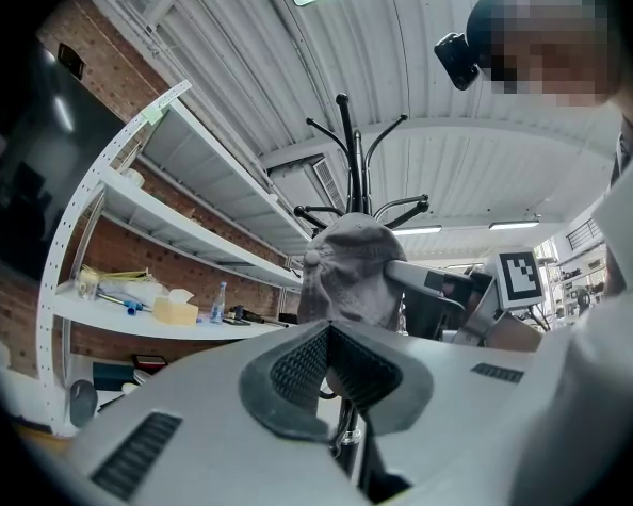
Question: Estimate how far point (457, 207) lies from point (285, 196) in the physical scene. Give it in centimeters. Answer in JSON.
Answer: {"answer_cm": 289}

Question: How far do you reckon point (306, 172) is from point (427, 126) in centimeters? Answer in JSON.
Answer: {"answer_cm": 134}

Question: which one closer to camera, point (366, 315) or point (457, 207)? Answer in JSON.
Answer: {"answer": "point (366, 315)"}

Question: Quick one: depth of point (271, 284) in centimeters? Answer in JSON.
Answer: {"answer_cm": 195}

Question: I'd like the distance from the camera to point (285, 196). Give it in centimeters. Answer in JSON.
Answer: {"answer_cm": 211}

